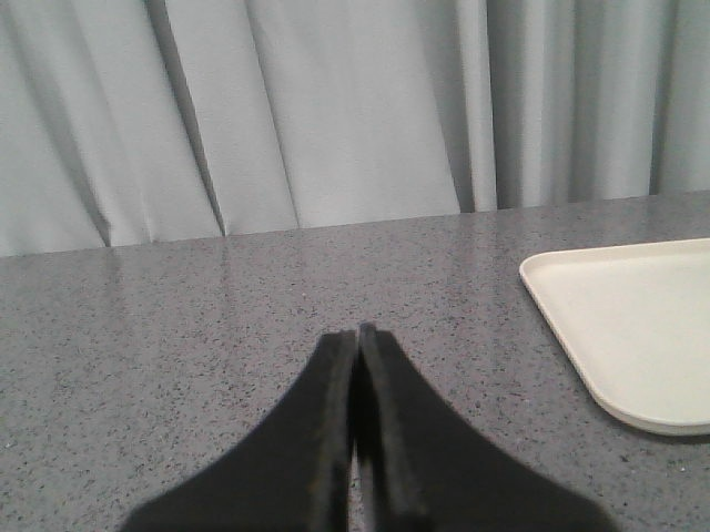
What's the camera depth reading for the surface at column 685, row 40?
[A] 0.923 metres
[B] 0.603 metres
[B]
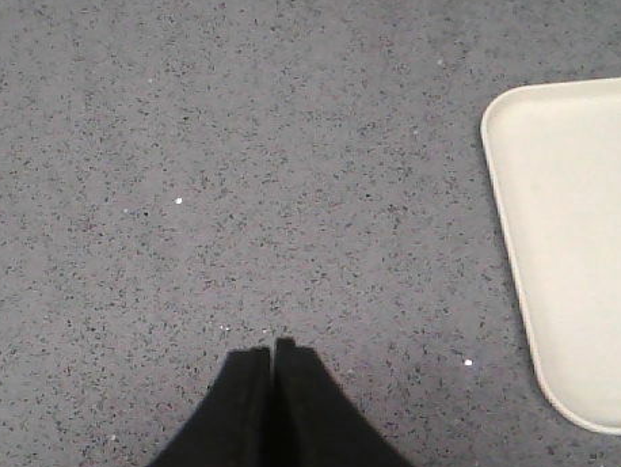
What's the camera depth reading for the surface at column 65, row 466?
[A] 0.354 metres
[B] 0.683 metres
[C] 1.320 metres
[A]
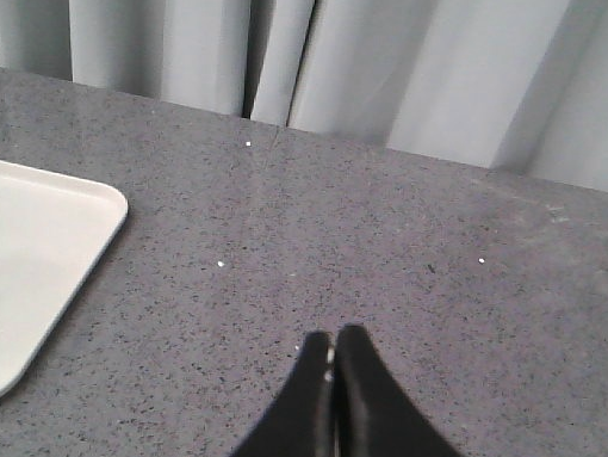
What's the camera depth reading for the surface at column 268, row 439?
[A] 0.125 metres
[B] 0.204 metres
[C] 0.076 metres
[C]
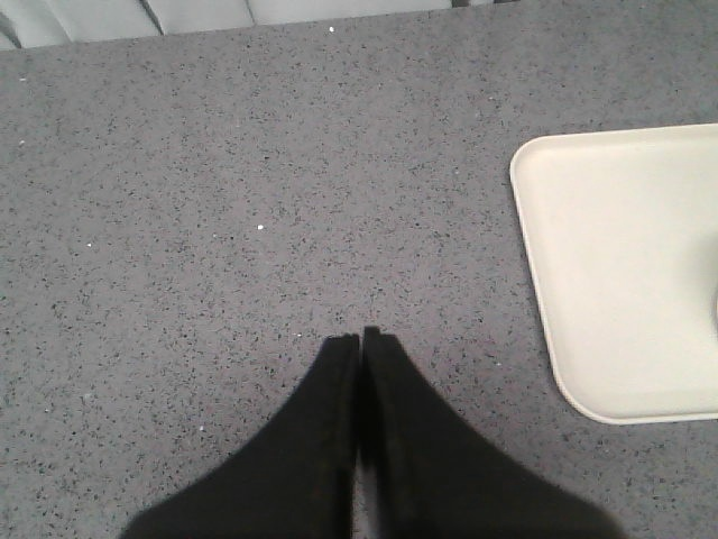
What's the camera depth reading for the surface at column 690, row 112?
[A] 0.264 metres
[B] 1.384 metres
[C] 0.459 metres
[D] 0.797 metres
[C]
